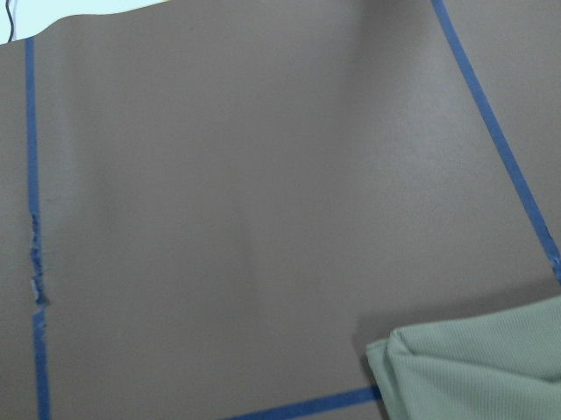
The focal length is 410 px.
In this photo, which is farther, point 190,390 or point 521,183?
point 521,183

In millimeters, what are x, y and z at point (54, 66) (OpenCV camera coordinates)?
(-227, -147, 407)

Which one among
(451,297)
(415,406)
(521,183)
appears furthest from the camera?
(521,183)

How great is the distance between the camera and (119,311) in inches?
12.71

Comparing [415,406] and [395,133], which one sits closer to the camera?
[415,406]

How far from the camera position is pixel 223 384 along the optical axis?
11.71 inches

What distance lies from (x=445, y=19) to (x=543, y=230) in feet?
0.689

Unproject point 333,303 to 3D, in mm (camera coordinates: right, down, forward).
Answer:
(39, 68, 306)

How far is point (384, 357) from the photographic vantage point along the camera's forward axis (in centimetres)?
28.6

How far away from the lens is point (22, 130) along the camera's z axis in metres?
0.387

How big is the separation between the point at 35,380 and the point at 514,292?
366mm

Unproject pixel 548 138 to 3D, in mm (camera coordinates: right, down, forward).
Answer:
(217, -60, 330)

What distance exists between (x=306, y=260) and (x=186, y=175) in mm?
128

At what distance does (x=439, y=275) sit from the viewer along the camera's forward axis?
0.303 meters

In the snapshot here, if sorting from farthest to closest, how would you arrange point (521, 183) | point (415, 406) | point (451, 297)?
point (521, 183), point (451, 297), point (415, 406)

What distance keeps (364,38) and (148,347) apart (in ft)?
1.076

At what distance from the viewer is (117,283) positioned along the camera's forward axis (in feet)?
1.083

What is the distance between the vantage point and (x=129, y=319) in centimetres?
32.0

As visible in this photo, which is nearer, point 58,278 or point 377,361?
point 377,361

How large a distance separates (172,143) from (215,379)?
0.203 metres

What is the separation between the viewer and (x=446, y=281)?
0.301 m

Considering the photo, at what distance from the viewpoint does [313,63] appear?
1.235 feet

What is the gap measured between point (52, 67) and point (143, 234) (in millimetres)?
210
